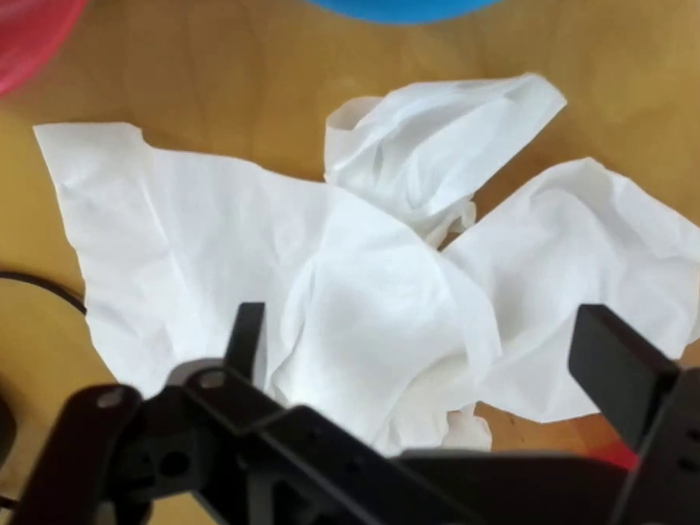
How much distance separates the camera from point (428, 146)?
[a] 12 centimetres
[b] 5 centimetres
[c] 7 centimetres
[d] 19 centimetres
[d]
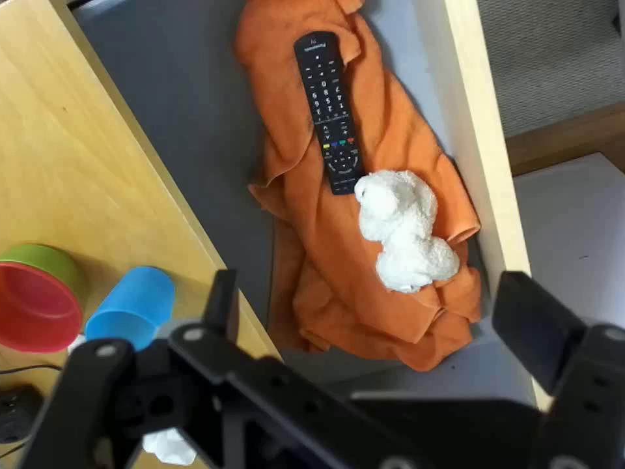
How much distance separates the camera from point (81, 255)?
[a] 49 centimetres
[b] 26 centimetres
[c] 90 centimetres
[d] 14 centimetres
[a]
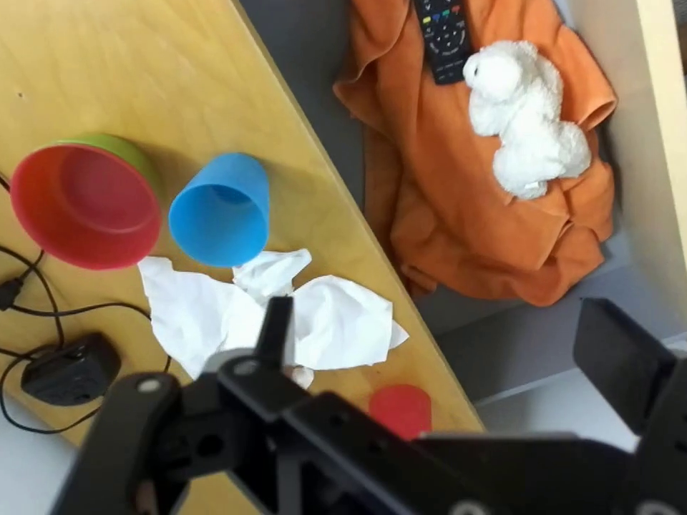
How much distance separates the camera from point (1, 415)?
[a] 87 centimetres
[b] 123 centimetres
[c] 43 centimetres
[d] 61 centimetres
[d]
